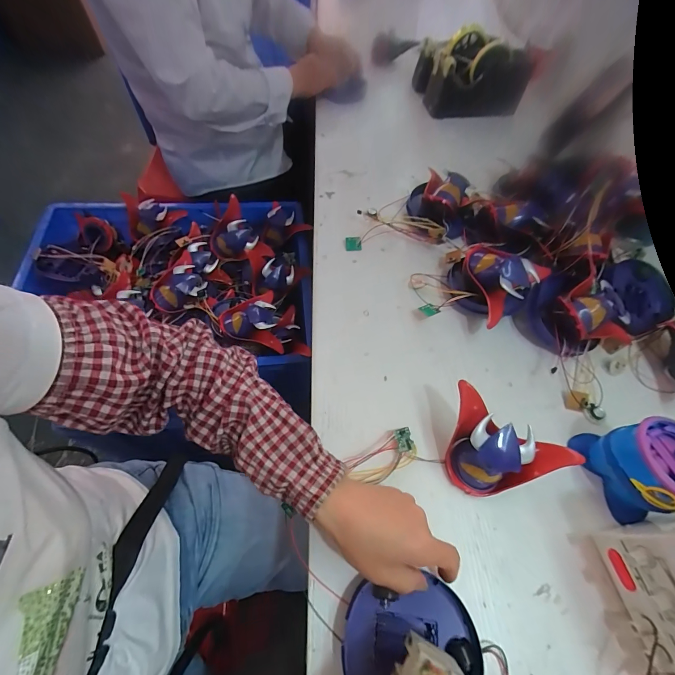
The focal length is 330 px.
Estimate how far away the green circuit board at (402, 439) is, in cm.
37.8
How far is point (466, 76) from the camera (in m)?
0.713
